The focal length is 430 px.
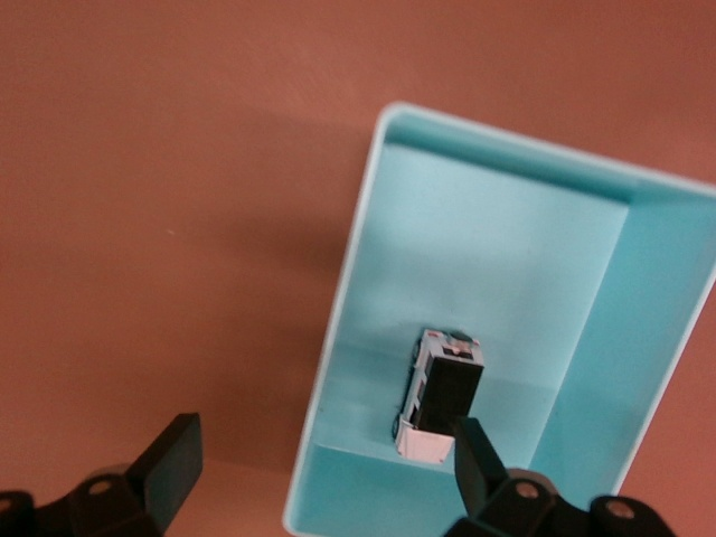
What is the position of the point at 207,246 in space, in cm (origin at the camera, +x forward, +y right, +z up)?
(37.8, -13.4, 2.1)

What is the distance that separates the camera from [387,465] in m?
0.421

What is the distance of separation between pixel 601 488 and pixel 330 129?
0.358 metres

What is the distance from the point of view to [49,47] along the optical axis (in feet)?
1.111

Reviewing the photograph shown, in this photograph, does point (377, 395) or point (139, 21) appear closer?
point (139, 21)

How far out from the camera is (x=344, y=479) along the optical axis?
0.392 metres

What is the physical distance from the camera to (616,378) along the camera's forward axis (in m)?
0.345

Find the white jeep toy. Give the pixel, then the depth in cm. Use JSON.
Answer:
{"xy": [440, 395], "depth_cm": 35.3}

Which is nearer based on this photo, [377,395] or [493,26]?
[493,26]

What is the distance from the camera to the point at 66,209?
368mm

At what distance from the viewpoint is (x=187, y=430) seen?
13.7 centimetres

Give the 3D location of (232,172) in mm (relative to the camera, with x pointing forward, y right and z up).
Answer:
(363, -108, 82)

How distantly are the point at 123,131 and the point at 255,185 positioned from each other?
11.5 centimetres

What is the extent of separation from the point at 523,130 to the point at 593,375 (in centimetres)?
21.8

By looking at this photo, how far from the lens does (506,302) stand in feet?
1.283

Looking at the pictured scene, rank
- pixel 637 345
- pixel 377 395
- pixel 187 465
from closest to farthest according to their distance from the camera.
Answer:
pixel 187 465 < pixel 637 345 < pixel 377 395

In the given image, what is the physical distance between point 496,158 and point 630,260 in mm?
144

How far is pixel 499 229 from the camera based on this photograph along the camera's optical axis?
37.6cm
